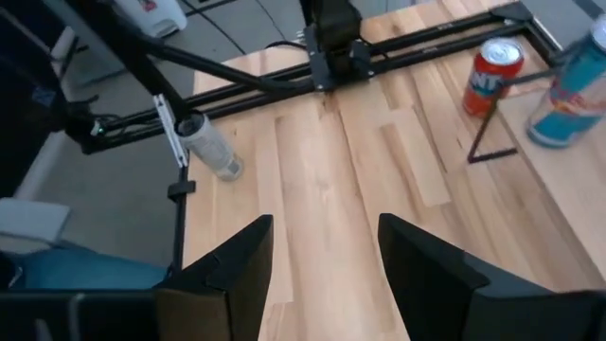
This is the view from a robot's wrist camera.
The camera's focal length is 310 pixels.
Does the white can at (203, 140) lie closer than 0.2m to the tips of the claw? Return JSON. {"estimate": false}
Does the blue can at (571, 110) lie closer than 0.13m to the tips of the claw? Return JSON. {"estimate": false}
